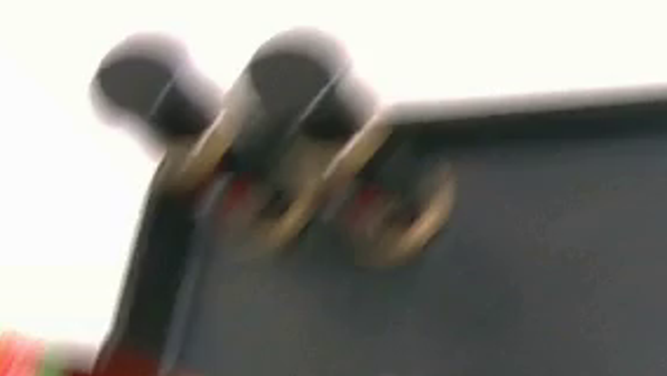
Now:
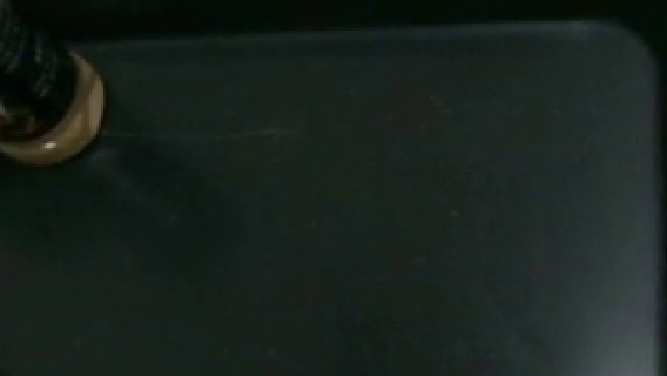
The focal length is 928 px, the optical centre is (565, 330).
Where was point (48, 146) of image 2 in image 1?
[407, 238]
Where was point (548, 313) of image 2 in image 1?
out of view
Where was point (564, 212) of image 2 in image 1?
out of view
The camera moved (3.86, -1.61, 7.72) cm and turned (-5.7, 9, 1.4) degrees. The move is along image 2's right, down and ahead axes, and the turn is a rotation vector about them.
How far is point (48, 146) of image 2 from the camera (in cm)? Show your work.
In image 1: (407, 238)
Lens distortion: too large to triangulate
Depth ≈ 29.9 cm
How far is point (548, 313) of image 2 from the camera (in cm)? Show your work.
In image 1: out of view, so can't triangulate
Depth ≈ 28.2 cm
